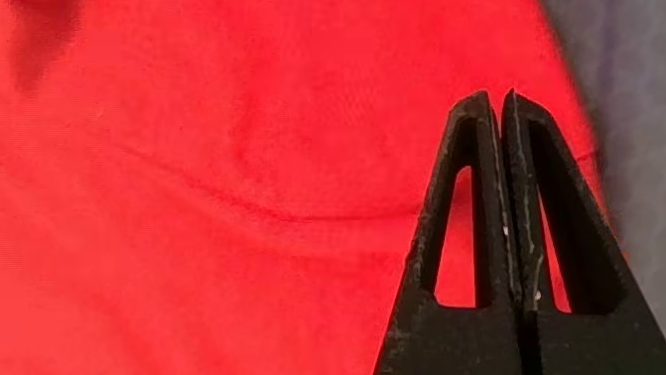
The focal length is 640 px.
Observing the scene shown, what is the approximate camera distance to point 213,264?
0.578 ft

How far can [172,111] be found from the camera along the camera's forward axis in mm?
166

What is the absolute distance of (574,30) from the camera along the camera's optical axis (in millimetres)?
138

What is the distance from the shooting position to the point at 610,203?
0.135 metres

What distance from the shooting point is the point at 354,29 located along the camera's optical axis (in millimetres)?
147

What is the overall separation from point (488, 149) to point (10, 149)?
13.4cm

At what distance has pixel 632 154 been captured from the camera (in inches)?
5.14

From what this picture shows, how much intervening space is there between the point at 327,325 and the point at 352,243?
0.029m

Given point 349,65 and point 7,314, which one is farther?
point 7,314

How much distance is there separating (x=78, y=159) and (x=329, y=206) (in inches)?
2.74

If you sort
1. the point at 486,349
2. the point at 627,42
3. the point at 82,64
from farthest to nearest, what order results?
the point at 82,64, the point at 627,42, the point at 486,349

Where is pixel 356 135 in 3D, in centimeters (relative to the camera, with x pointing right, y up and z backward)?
(0.6, 1.2, -15.0)

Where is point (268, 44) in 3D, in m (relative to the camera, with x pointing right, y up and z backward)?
(-0.015, 0.035, -0.156)

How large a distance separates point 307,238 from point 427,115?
0.140 ft

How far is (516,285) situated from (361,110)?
7.2cm

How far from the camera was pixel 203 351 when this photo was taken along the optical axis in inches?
7.22

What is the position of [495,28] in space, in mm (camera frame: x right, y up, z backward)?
(37, 36, -139)

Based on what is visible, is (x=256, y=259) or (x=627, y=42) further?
(x=256, y=259)

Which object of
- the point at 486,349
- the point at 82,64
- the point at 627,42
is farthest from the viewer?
the point at 82,64

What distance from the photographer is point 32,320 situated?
0.197m

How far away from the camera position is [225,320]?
17.9 cm

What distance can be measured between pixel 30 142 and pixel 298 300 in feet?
0.265

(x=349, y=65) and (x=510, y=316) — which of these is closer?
(x=510, y=316)
